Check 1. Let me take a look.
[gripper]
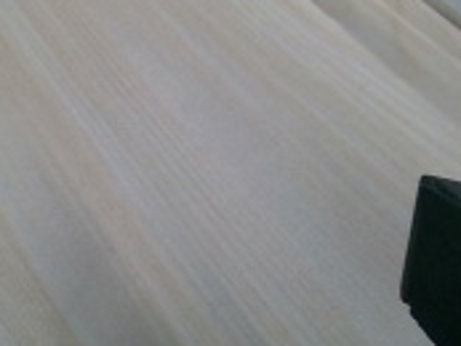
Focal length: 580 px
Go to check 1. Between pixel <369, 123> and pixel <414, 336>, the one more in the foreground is pixel <414, 336>.
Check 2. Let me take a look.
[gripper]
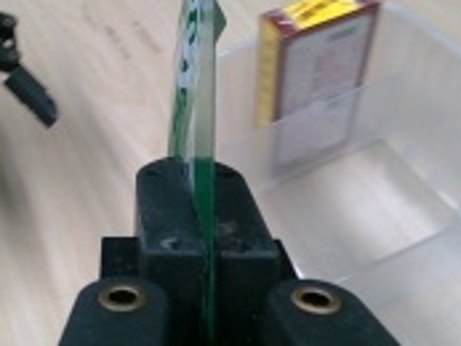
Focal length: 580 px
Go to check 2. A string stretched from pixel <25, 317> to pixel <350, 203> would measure 21.8 cm.
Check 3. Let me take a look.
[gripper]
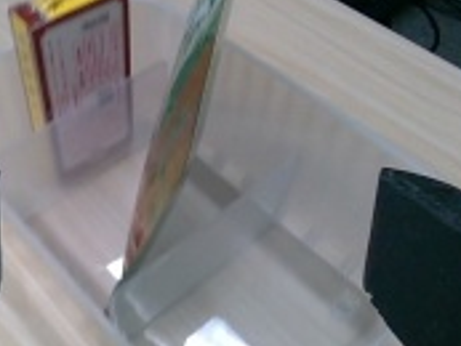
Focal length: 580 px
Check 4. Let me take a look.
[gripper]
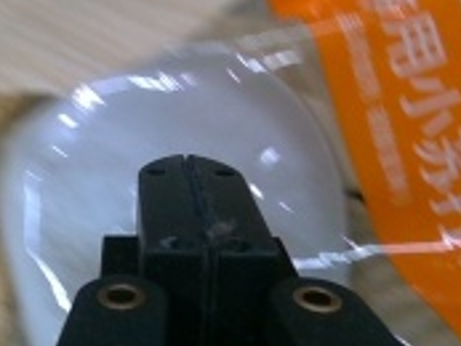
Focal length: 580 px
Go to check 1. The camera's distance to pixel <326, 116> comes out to 17.9 cm.
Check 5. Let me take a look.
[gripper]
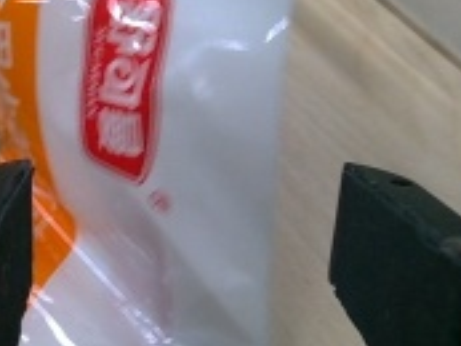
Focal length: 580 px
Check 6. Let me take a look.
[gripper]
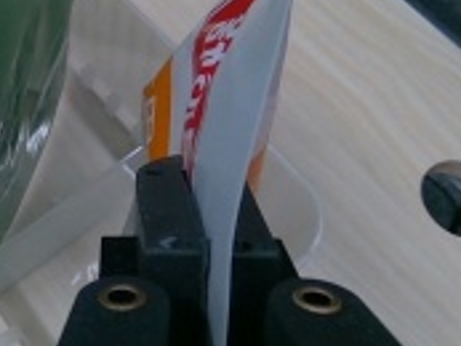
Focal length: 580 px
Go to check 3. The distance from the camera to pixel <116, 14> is 29.8 cm.
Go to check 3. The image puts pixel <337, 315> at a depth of 32.8 cm.
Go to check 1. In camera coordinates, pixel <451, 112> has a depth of 18.4 cm.
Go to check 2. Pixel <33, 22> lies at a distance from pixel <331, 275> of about 35.6 cm.
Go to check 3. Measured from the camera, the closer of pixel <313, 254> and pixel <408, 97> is pixel <313, 254>.
